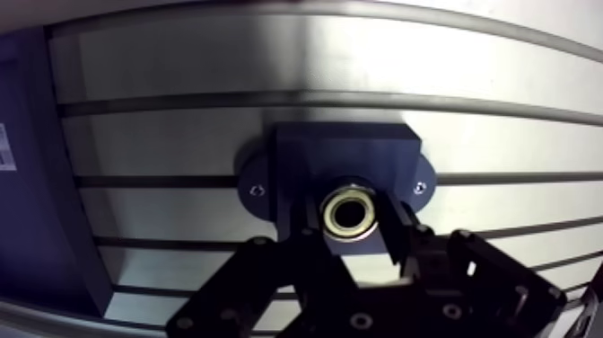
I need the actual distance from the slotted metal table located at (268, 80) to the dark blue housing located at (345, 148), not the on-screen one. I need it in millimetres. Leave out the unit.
53
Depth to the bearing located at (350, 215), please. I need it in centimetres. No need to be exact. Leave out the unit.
18
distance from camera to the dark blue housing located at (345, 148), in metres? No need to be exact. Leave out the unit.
0.17
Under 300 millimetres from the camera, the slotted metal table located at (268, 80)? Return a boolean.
true
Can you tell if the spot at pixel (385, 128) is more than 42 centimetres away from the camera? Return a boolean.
false
